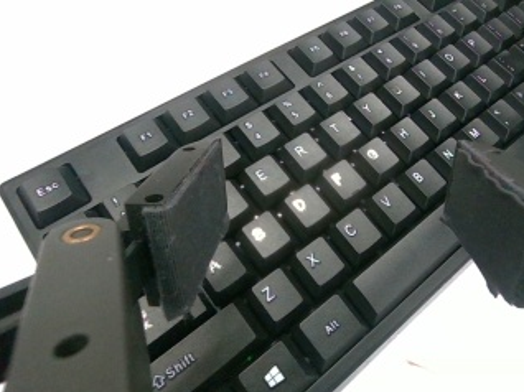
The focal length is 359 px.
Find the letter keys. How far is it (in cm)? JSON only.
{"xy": [340, 178], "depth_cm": 14.0}
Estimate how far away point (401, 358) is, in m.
0.134
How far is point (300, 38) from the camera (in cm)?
17.4
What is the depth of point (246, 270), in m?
0.122
